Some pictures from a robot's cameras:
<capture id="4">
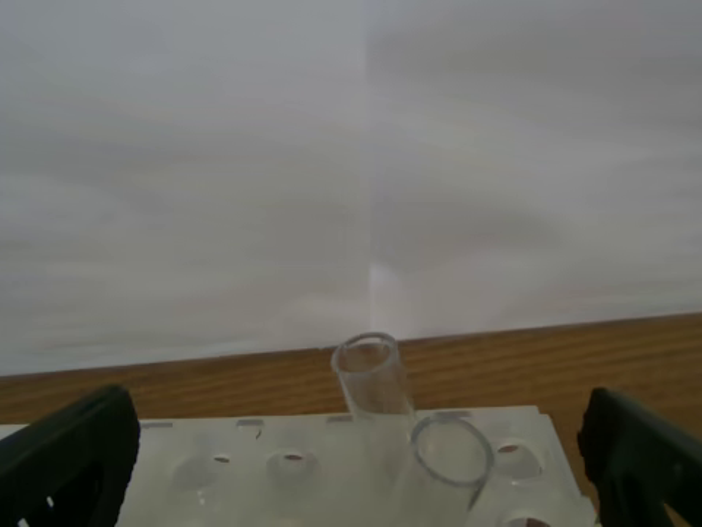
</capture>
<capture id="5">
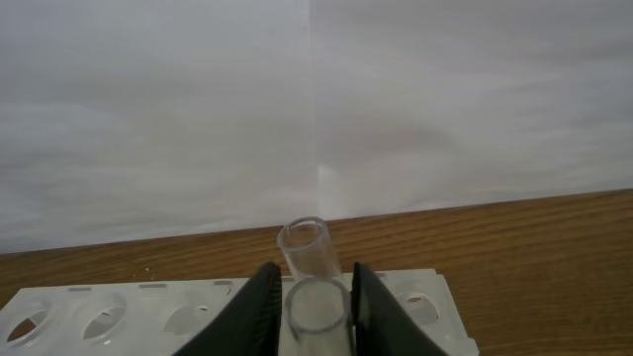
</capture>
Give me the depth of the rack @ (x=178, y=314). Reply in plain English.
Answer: In camera coordinates, the rack @ (x=178, y=314) has a depth of 5.1 inches.
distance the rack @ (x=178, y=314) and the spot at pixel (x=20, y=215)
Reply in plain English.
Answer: The real-world distance between the rack @ (x=178, y=314) and the spot at pixel (x=20, y=215) is approximately 9.4 inches.
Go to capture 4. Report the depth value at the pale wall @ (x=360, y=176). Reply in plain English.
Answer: The scene depth at the pale wall @ (x=360, y=176) is 9.6 inches.
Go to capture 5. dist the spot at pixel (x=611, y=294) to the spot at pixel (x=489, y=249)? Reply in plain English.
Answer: The segment joining the spot at pixel (x=611, y=294) and the spot at pixel (x=489, y=249) has a length of 3.0 inches.
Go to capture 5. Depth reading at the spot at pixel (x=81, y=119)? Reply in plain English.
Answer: The range from the camera to the spot at pixel (x=81, y=119) is 8.9 inches.
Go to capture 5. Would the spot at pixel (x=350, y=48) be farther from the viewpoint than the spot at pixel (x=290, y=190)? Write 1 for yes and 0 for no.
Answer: 0
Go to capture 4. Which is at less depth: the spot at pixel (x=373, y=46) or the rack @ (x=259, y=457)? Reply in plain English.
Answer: When the spot at pixel (x=373, y=46) and the rack @ (x=259, y=457) are compared by distance to the camera, the closer is the rack @ (x=259, y=457).
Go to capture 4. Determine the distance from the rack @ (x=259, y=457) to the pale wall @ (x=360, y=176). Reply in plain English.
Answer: A straight line from the rack @ (x=259, y=457) to the pale wall @ (x=360, y=176) would be 5.8 inches long.
